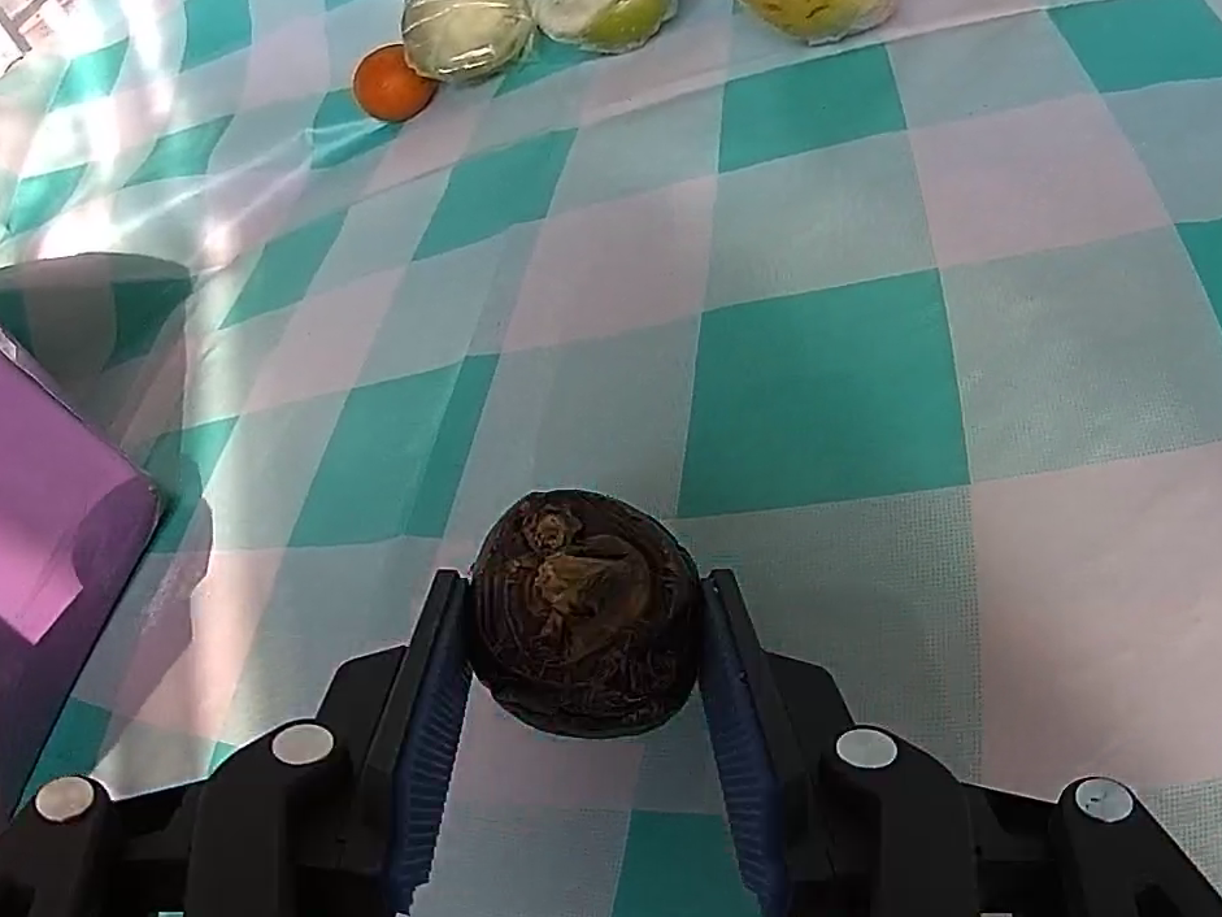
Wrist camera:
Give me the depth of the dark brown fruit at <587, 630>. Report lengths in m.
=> Roughly 0.107 m from the viewpoint.
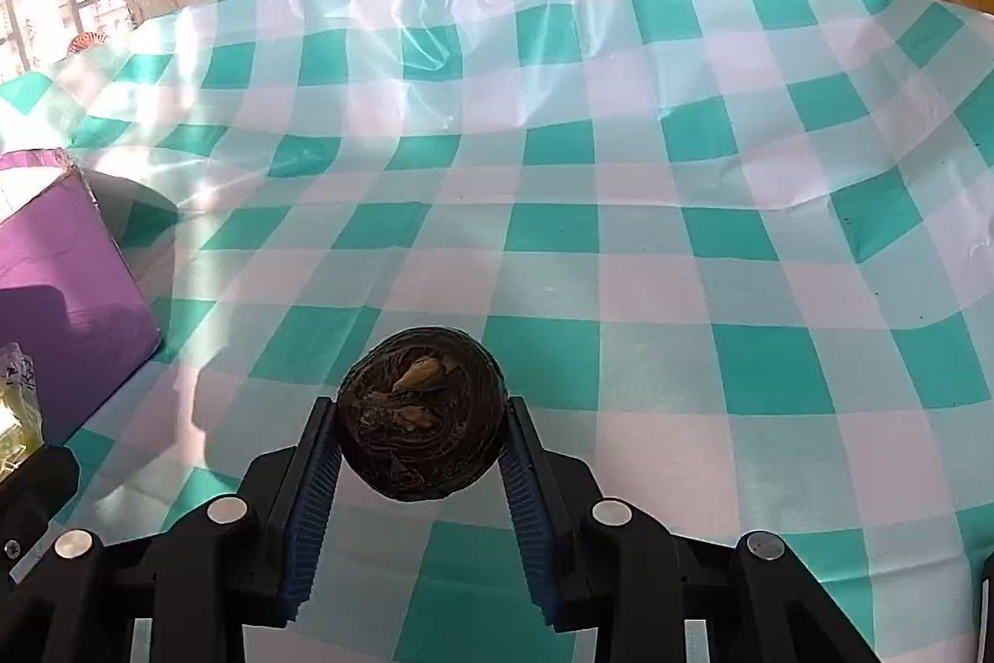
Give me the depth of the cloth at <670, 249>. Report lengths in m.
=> Roughly 0.277 m from the viewpoint.
